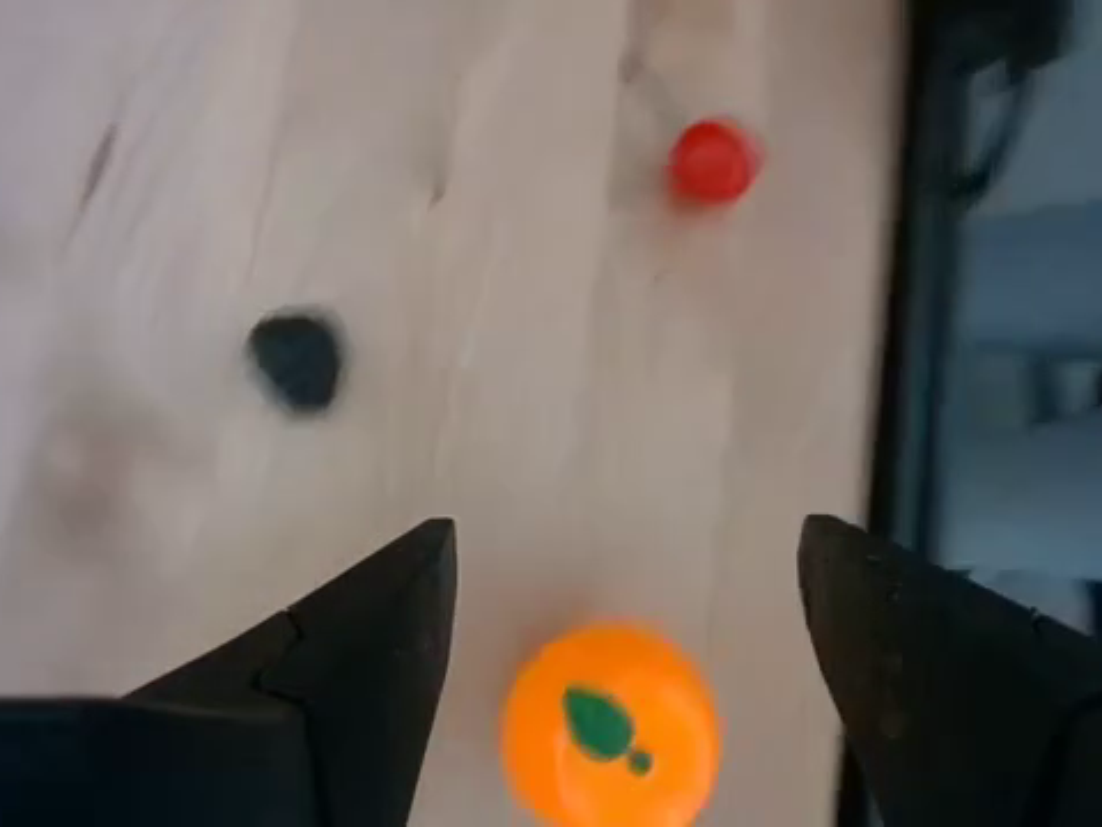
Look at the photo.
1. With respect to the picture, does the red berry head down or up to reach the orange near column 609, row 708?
down
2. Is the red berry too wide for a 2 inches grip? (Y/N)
N
